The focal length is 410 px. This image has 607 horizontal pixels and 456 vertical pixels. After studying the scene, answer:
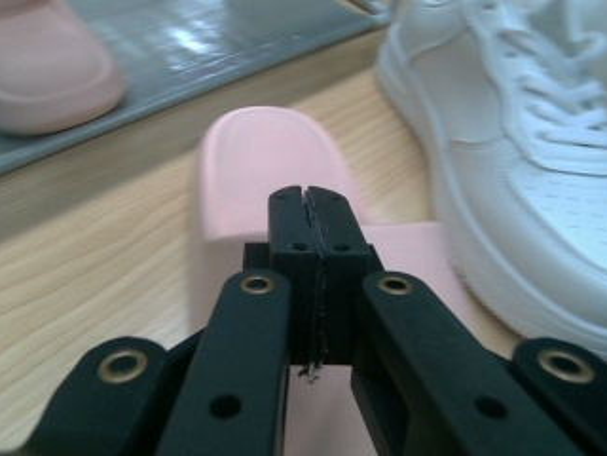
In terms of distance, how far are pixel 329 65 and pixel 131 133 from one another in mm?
177

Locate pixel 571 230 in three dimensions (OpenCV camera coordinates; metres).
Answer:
(0.119, 0.001, 0.190)

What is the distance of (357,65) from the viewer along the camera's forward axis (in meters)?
0.357

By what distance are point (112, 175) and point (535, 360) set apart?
9.11 inches

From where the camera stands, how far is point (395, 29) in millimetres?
318

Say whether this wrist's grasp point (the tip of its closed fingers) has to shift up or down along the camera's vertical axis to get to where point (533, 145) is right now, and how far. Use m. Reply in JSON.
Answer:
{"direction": "up", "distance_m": 0.036}

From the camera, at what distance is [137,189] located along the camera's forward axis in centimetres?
23.2

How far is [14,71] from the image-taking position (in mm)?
224

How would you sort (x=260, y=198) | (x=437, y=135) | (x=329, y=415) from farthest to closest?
(x=437, y=135)
(x=260, y=198)
(x=329, y=415)

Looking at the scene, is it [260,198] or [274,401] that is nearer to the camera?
[274,401]

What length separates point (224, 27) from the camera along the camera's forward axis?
352 mm

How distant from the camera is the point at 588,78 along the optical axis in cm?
22.3

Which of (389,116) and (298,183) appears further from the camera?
(389,116)

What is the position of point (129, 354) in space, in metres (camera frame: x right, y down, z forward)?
(-0.027, 0.019, 0.061)

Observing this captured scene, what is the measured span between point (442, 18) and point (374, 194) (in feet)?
0.370

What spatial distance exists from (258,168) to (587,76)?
177mm

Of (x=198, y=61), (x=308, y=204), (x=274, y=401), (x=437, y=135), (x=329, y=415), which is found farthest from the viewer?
(x=198, y=61)

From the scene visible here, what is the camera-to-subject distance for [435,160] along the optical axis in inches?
10.58

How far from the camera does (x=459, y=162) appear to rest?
236mm

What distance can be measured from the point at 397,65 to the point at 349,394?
235mm

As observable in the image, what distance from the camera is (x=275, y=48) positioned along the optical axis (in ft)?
1.129

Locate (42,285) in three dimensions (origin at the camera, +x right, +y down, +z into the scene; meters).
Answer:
(-0.124, 0.028, 0.187)

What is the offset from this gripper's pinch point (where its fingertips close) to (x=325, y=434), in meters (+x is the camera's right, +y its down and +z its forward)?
(0.011, 0.091, 0.065)

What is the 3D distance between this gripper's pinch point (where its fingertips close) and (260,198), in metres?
0.102

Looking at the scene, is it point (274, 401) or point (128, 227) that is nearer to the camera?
point (274, 401)

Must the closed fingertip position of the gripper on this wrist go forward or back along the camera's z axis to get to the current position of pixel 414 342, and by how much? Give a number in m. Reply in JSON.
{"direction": "back", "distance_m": 0.045}

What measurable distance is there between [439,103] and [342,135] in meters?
0.066
